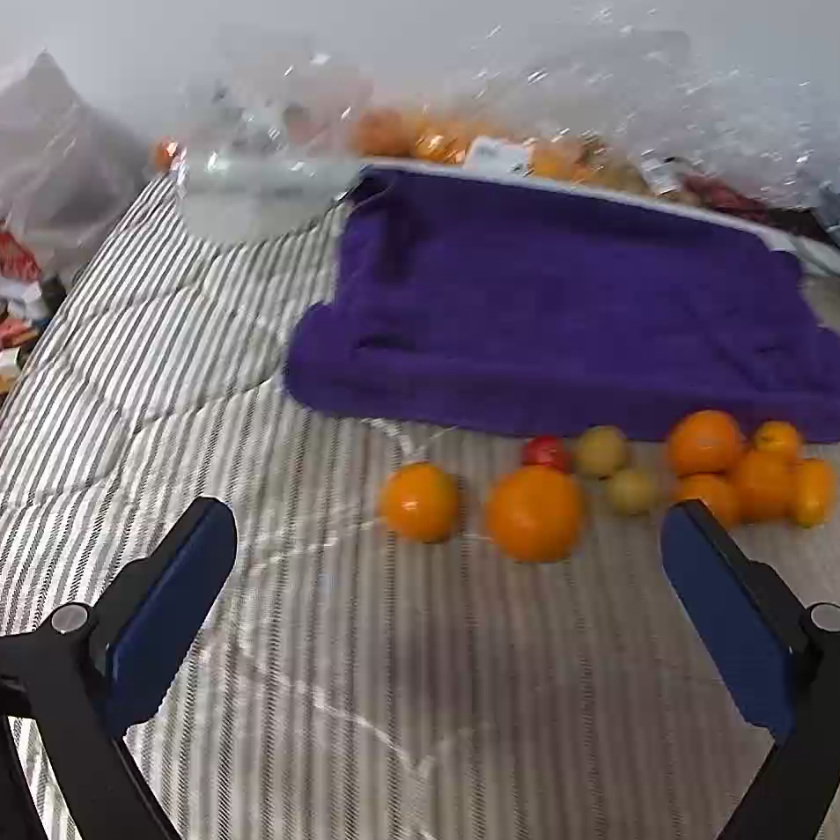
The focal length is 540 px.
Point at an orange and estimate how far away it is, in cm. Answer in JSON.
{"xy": [534, 505], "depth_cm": 21.1}
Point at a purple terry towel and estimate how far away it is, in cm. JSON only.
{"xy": [494, 307], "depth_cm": 34.3}
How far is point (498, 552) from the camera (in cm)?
22.9
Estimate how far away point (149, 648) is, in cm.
6.5
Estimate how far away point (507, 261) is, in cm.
38.2
